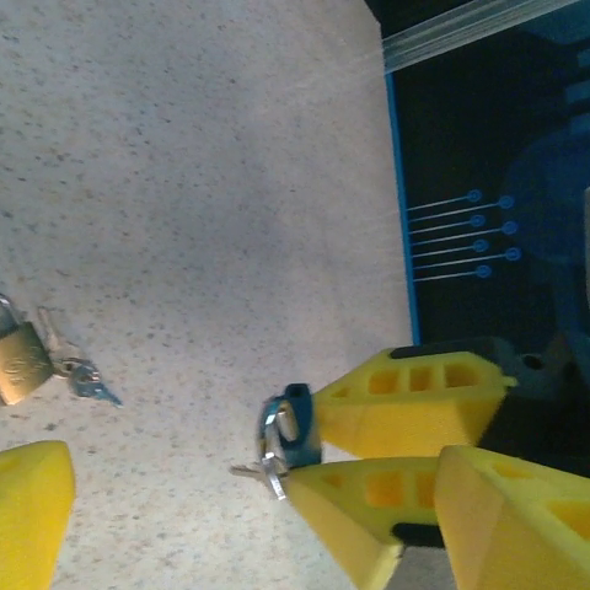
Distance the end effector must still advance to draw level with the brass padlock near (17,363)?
Roughly 0.081 m ahead of the tips.

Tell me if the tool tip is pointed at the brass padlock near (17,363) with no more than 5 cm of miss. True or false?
false

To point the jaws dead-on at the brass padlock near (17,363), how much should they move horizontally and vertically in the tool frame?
It's 0.090 m to the left and 0.033 m down.

